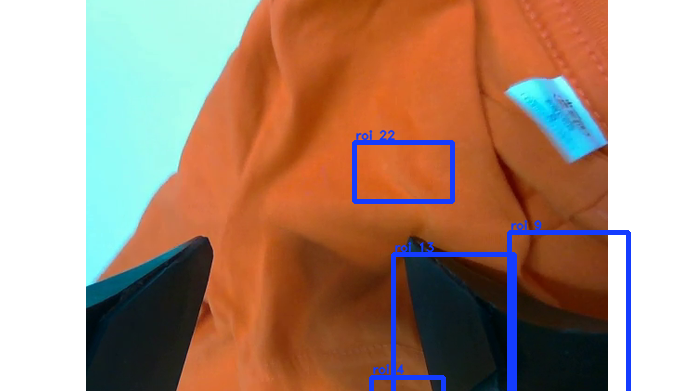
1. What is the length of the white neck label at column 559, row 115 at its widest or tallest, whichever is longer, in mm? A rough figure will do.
27 millimetres
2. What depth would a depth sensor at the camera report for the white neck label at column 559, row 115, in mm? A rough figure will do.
102 millimetres
